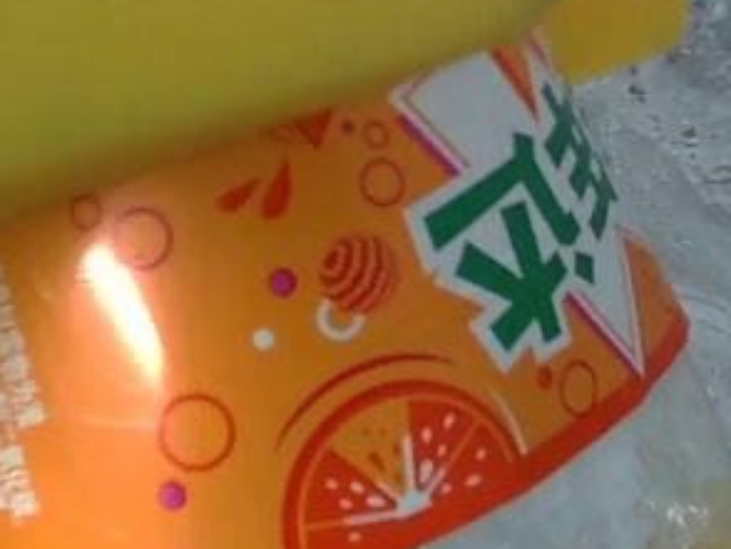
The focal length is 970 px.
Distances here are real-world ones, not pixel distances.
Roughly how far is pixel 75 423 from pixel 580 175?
0.117ft

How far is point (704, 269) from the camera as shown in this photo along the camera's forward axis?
0.30m

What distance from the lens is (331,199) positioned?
56 millimetres

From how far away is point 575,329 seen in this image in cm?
6.2

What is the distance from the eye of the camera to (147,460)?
0.184 ft

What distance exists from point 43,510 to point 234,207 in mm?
20

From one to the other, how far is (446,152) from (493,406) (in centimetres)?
1.5

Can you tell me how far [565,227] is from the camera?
0.207 ft

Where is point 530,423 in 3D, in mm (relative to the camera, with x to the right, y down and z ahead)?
(10, 9, 59)

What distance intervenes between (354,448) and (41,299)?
0.02m

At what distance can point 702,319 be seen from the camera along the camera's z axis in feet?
0.96

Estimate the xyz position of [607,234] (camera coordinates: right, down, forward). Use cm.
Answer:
(1.7, -0.3, 6.6)

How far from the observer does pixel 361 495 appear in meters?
0.06

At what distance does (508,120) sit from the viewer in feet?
0.20

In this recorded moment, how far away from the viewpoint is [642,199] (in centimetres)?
33.0

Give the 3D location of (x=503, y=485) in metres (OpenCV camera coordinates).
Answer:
(0.008, 0.012, 0.058)
